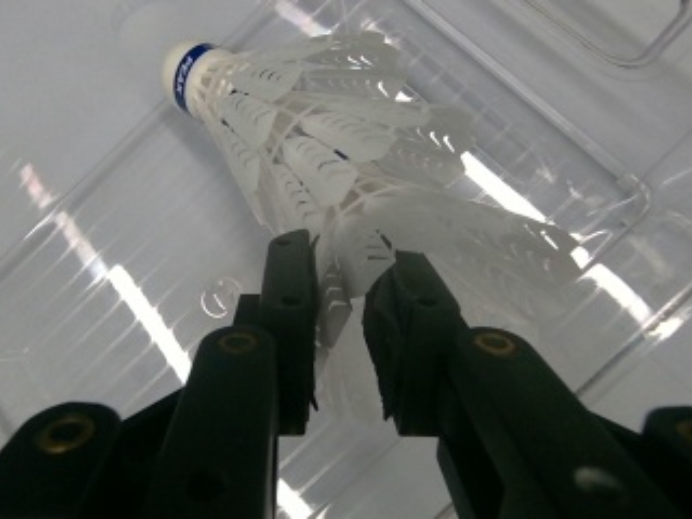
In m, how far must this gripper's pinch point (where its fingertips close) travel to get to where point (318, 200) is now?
0.022

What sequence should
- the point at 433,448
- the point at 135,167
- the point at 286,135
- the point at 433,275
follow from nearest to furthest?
the point at 433,275, the point at 286,135, the point at 433,448, the point at 135,167

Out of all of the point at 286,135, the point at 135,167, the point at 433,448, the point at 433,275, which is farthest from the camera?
the point at 135,167

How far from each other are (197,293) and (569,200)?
133 mm

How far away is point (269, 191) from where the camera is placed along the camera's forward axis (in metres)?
0.132

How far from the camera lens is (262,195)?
0.136m

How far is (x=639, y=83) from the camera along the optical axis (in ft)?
0.553

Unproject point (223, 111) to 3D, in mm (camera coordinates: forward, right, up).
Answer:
(137, -37, 44)

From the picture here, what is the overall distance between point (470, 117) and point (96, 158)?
0.145 m

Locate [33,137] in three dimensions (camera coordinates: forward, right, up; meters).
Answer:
(0.189, -0.134, 0.052)

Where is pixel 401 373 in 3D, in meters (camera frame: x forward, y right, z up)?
(0.079, 0.009, -0.019)

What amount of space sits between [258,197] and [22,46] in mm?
152

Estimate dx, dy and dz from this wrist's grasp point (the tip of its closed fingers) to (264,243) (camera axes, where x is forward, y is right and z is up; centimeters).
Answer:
(5.8, -2.8, 1.2)

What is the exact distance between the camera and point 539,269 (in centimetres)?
14.4

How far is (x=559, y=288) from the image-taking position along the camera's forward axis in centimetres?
15.5

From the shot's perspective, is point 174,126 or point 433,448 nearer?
point 433,448

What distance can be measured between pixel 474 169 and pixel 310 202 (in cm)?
7.5

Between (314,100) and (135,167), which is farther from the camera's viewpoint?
(135,167)

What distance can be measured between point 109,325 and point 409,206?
12.5cm

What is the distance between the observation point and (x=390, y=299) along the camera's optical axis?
89 millimetres

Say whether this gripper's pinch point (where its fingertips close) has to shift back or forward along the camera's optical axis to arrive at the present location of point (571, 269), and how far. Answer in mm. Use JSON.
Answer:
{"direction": "forward", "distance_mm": 35}

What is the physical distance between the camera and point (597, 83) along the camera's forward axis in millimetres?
170

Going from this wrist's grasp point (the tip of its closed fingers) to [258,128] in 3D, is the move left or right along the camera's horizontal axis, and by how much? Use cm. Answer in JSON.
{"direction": "left", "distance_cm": 2.2}

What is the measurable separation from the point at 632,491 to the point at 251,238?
141 mm

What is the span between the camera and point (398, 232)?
0.381 feet

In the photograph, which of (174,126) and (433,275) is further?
(174,126)

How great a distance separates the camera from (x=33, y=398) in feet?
0.559
